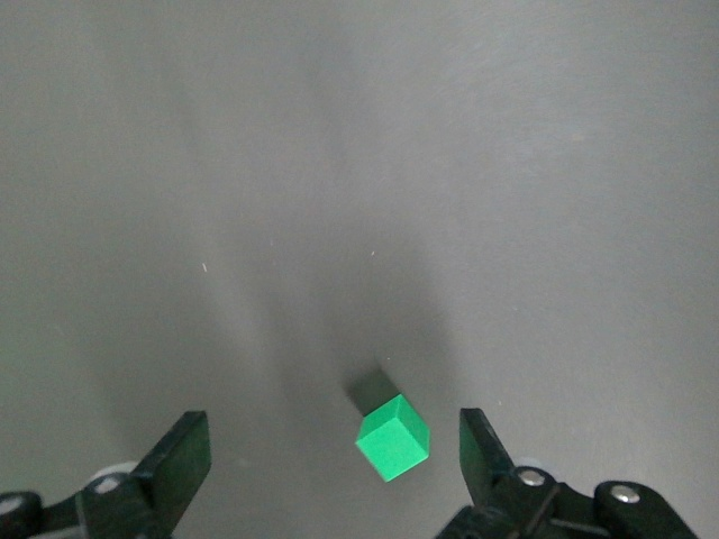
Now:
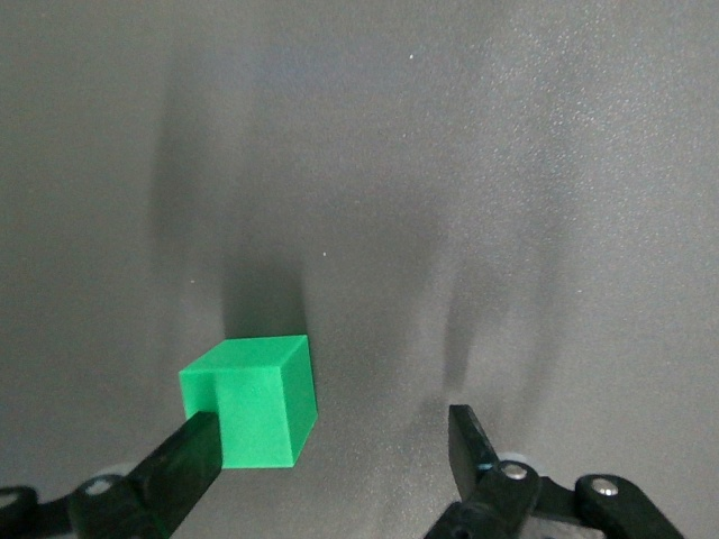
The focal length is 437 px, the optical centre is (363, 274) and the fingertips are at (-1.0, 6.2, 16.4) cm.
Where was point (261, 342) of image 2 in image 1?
[380, 409]
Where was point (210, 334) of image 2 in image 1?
[356, 418]
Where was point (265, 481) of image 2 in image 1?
[417, 479]
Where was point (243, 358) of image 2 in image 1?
[379, 423]
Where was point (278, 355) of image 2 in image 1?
[392, 411]
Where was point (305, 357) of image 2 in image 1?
[407, 405]
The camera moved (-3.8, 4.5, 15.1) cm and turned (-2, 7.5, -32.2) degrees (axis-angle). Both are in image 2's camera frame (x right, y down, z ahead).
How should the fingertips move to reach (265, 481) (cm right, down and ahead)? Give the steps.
Match in image 1: (417, 479)
Lens distortion: small, but there's too little parallax to triangulate reliably
Estimated depth ≈ 18.1 cm
Right of the camera = (x − centre x) × depth / focal length = (265 − 363) × 18.1 / 437 = -4.1 cm
Down from the camera = (y − centre y) × depth / focal length = (481 − 274) × 18.1 / 437 = 8.6 cm
Offset = (right, down, depth) − fingertips = (-4.1, 8.6, 18.1) − (-1.0, 6.2, 16.4) = (-3.1, 2.4, 1.7) cm
Between the fingers? no
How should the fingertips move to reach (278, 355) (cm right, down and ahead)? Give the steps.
Match in image 1: (392, 411)
Lens distortion: small, but there's too little parallax to triangulate reliably
Estimated depth ≈ 14.6 cm
Right of the camera = (x − centre x) × depth / focal length = (278 − 363) × 14.6 / 437 = -2.8 cm
Down from the camera = (y − centre y) × depth / focal length = (355 − 274) × 14.6 / 437 = 2.7 cm
Offset = (right, down, depth) − fingertips = (-2.8, 2.7, 14.6) − (-1.0, 6.2, 16.4) = (-1.8, -3.5, -1.8) cm
Between the fingers? no
